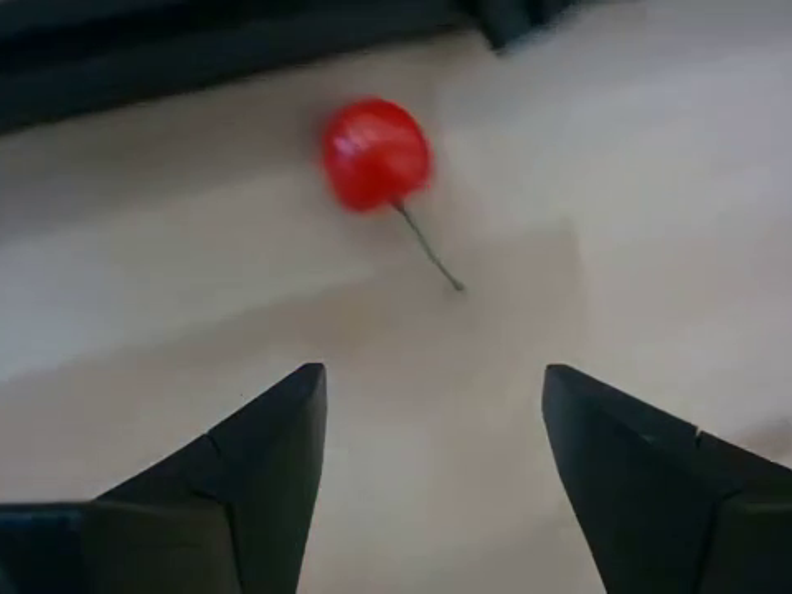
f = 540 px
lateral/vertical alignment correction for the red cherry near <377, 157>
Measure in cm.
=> 1.6 centimetres left and 4.3 centimetres up
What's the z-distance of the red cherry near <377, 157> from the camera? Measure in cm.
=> 11.8 centimetres
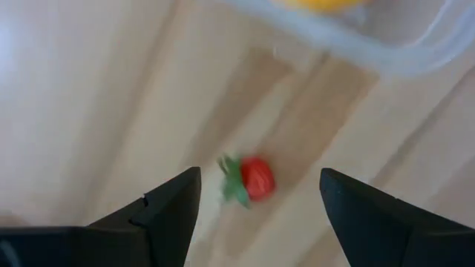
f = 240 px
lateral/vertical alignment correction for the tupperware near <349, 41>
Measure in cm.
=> 6.3 centimetres right and 6.1 centimetres up
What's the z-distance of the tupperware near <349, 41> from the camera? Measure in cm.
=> 16.0 centimetres
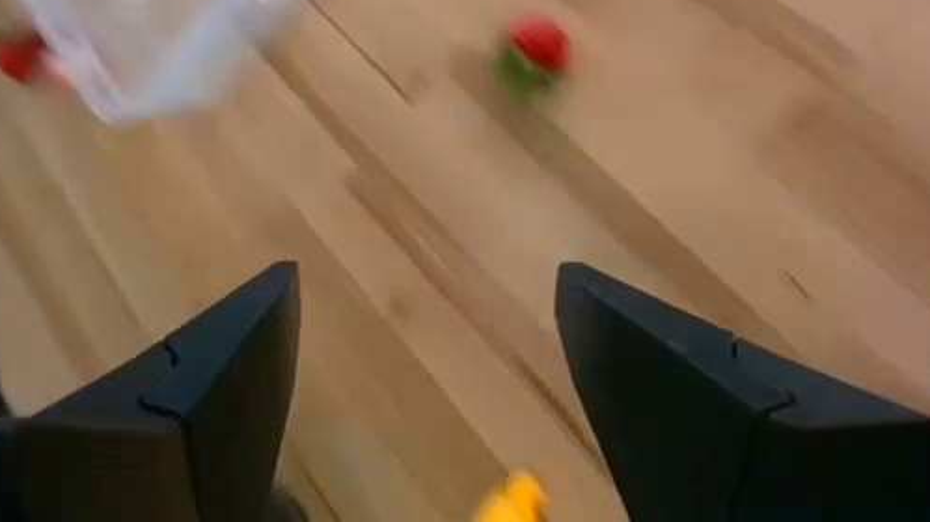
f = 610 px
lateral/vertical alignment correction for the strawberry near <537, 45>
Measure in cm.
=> 5.8 centimetres right and 1.9 centimetres up
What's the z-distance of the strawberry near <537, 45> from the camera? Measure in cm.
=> 27.9 centimetres
